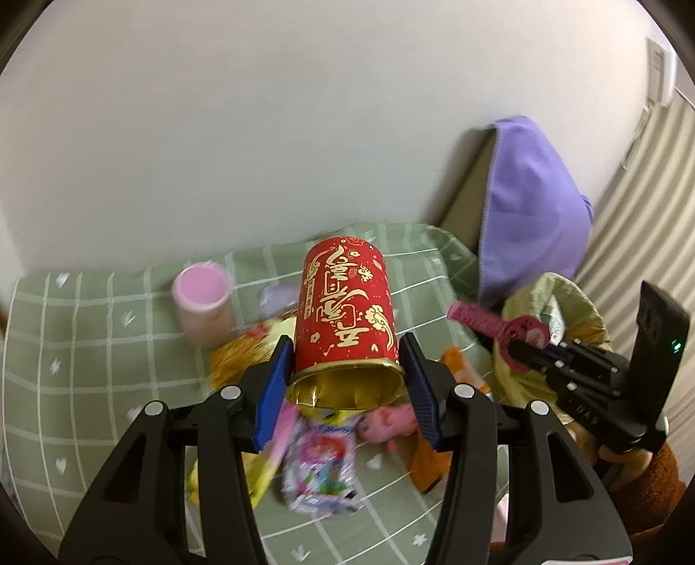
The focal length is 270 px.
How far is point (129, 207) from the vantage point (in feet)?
0.608

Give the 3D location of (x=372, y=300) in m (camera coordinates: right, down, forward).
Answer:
(0.012, 0.009, 0.115)

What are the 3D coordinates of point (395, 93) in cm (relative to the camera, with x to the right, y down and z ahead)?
(5.3, -19.2, 22.4)

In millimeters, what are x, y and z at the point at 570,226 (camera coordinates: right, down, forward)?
(480, -113, 406)

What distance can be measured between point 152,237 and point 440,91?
13.90 inches

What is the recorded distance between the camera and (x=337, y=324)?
4.19 inches

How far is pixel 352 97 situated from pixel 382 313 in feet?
0.698

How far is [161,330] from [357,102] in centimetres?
28.9

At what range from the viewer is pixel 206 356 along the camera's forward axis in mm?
216

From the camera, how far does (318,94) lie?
0.650 feet

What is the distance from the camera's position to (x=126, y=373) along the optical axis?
167mm

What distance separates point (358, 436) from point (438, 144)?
347 millimetres

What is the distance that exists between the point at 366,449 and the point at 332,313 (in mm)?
174

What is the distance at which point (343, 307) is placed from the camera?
0.111 meters

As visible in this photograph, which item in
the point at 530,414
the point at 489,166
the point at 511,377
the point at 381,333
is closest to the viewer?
the point at 530,414

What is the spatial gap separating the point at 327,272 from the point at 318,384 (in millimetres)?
56

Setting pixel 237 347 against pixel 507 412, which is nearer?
pixel 507 412

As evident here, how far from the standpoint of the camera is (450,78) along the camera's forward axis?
0.225 m

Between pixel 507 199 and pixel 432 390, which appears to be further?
pixel 507 199

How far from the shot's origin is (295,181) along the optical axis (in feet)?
0.859

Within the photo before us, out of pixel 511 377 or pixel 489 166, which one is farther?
pixel 489 166

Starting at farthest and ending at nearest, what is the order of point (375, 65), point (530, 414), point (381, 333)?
point (375, 65), point (381, 333), point (530, 414)

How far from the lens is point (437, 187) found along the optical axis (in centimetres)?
36.9
